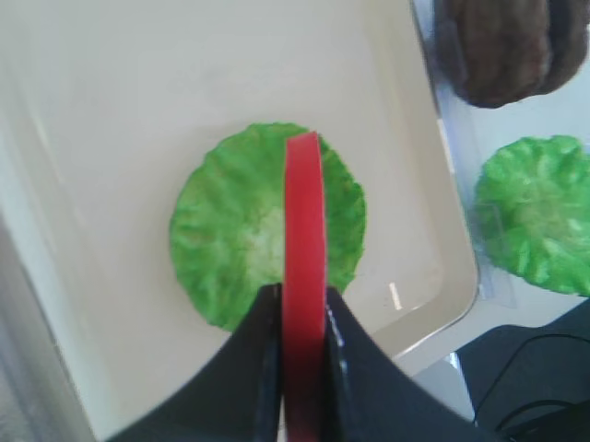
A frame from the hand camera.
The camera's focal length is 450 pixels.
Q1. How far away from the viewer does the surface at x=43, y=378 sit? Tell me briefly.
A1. Depth: 23.7 centimetres.

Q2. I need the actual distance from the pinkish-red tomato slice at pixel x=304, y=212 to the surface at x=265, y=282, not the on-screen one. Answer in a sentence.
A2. It's about 17.0 centimetres.

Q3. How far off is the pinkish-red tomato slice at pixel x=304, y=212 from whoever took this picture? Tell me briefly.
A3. Approximately 9.3 centimetres.

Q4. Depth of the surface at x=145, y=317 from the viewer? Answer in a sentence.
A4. I'd say 25.5 centimetres.

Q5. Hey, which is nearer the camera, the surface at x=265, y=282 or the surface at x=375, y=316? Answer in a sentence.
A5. The surface at x=265, y=282 is the nearer one.

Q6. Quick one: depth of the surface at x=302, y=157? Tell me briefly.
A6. Close to 10.1 centimetres.

